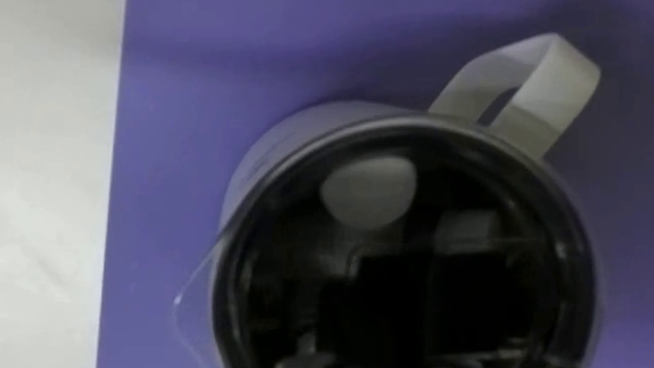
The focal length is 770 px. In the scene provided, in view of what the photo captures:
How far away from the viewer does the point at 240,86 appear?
260 millimetres

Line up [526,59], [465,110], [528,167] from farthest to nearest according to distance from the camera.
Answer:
[465,110]
[526,59]
[528,167]

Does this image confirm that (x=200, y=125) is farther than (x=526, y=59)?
Yes

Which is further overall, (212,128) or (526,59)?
(212,128)

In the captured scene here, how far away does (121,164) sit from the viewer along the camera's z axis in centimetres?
25.9

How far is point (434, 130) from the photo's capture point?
0.554 ft

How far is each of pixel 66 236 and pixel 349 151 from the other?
0.14m

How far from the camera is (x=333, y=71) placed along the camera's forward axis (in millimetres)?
263

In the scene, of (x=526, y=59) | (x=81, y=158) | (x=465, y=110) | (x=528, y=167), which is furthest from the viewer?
(x=81, y=158)

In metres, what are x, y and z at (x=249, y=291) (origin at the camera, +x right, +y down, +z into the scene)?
(-0.018, 0.025, 0.176)

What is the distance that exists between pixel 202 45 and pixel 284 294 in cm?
10.9

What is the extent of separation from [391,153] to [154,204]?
118 millimetres

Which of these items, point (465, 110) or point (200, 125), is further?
point (200, 125)

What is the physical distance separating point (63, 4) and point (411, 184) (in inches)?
5.55

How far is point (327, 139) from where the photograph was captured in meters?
0.17

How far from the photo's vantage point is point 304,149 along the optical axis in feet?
0.55

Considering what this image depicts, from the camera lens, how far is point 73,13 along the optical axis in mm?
251

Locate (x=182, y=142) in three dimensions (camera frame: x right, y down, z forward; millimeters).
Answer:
(-49, -14, 260)

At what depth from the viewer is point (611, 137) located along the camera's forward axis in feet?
0.91

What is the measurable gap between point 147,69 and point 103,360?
10.5 cm

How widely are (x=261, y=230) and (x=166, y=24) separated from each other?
0.368 ft

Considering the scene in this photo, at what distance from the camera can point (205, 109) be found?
0.26 meters

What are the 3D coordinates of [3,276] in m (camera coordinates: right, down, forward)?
(-0.115, 0.032, 0.261)
